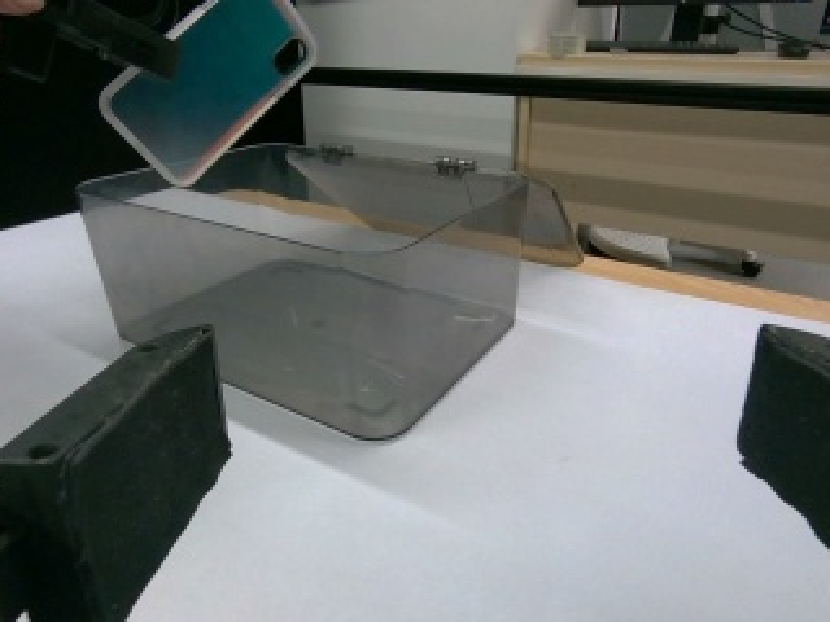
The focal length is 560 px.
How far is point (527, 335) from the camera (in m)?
0.370
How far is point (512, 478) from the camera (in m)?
0.251
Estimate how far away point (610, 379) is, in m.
0.322
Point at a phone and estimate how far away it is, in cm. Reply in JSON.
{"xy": [182, 117], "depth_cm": 36.4}
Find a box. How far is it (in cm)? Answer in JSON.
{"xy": [392, 307], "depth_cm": 24.3}
